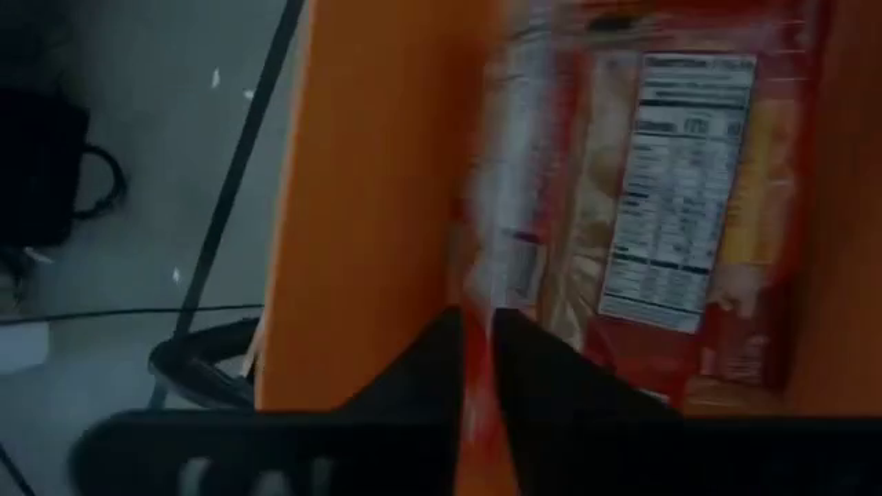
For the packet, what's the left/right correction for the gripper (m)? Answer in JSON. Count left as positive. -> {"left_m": -0.079}
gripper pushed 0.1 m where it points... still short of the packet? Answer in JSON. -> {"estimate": false}
